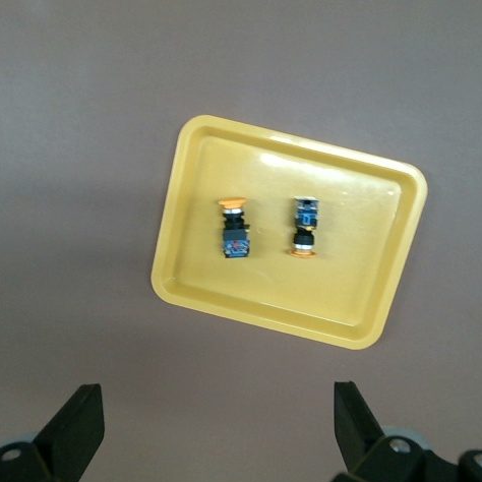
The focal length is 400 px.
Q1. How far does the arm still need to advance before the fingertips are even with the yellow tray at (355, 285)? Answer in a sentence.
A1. The approach-axis offset between the TCP and the yellow tray at (355, 285) is 0.397 meters.

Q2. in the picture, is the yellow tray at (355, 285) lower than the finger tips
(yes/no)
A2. No.

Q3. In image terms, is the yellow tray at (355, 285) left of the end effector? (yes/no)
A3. no

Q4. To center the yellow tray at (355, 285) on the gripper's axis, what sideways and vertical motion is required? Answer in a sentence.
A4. The in-plane displacement from the gripper axis to the yellow tray at (355, 285) amounts to 0.174 meters right and 0.043 meters down.

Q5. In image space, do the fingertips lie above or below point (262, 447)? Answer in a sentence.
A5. The fingertips appear above point (262, 447) in the photo.

